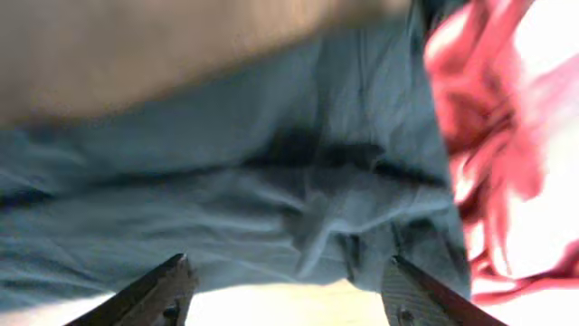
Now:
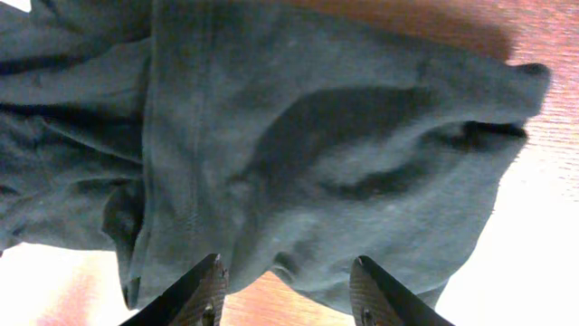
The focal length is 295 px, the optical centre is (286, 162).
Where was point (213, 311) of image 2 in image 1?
on the gripper
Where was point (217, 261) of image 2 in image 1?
on the gripper
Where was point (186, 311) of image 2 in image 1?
on the gripper
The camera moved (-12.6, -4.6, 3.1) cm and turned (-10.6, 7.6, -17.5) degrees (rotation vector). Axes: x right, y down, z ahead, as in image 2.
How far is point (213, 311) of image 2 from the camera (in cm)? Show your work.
Match in image 1: it moves with the camera, so can't triangulate
Depth ≈ 8.3 cm
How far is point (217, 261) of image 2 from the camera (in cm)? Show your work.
Match in image 1: it moves with the camera, so can't triangulate
Depth ≈ 8.7 cm
